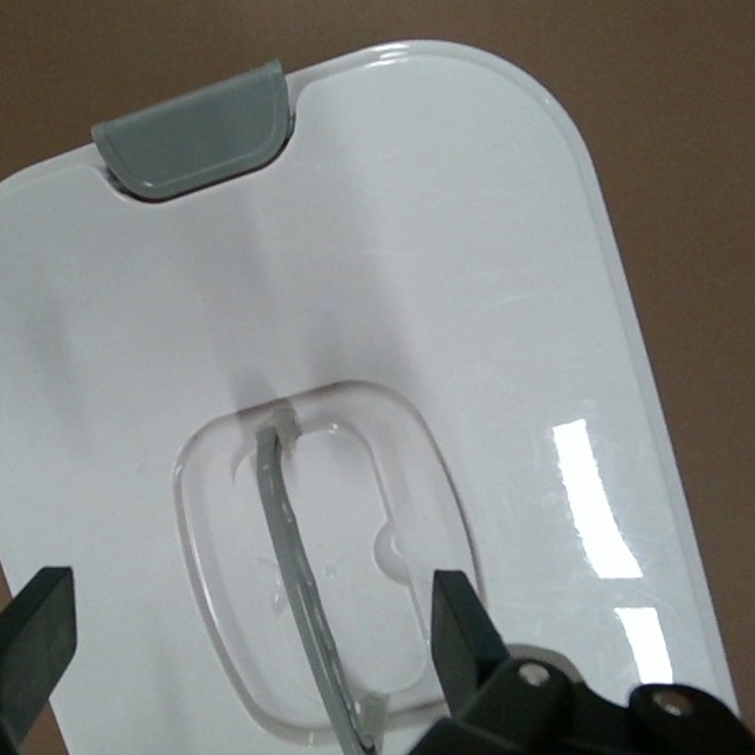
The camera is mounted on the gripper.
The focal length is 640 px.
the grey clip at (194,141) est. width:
1 inch
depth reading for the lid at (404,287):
8 inches
